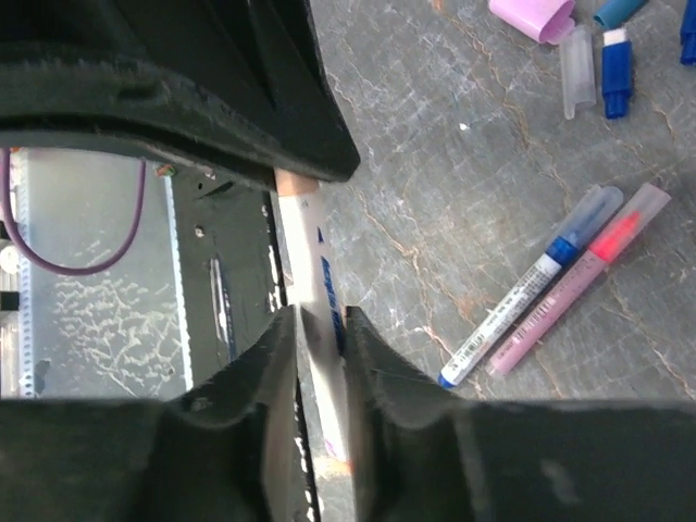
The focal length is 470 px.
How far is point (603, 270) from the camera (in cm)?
22.7
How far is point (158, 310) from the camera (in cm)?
45.6
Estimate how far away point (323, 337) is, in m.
0.141
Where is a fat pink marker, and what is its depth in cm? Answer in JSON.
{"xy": [649, 200], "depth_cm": 21.3}
